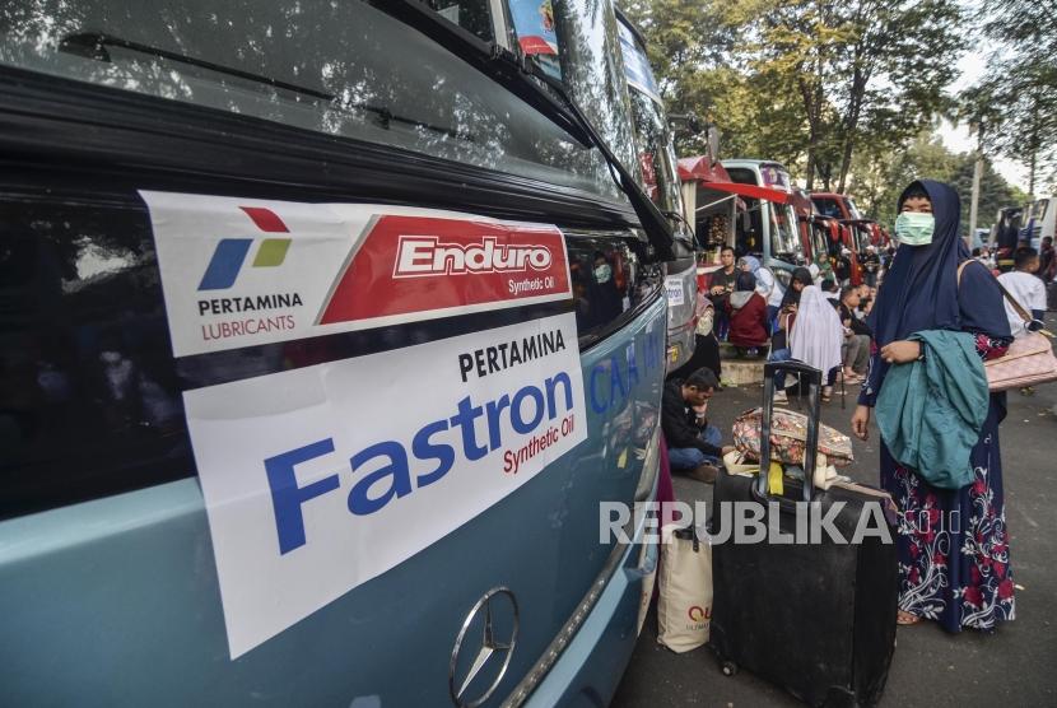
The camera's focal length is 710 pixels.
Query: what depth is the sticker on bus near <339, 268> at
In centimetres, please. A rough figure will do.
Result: 121
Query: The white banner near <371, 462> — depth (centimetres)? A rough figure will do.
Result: 123
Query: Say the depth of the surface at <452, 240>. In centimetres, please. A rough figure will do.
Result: 143
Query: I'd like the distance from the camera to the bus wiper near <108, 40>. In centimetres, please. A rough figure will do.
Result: 115
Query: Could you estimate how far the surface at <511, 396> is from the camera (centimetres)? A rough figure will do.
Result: 155
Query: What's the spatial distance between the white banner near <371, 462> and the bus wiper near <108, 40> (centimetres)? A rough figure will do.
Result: 81
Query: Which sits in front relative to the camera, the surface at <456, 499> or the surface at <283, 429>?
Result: surface at <283, 429>
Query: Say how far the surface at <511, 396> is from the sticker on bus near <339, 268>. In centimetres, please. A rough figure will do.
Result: 50
